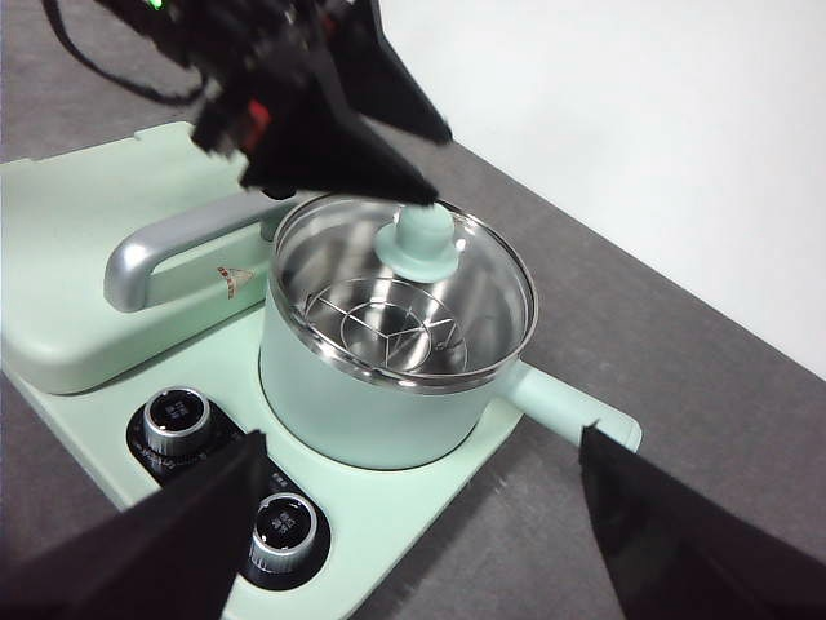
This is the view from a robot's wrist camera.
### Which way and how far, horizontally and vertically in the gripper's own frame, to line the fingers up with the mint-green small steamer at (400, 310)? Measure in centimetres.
left: 1.6 cm / down: 7.4 cm

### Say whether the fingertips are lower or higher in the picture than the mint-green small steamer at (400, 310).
lower

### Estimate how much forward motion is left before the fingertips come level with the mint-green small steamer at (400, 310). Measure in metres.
0.267 m

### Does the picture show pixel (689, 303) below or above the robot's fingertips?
above

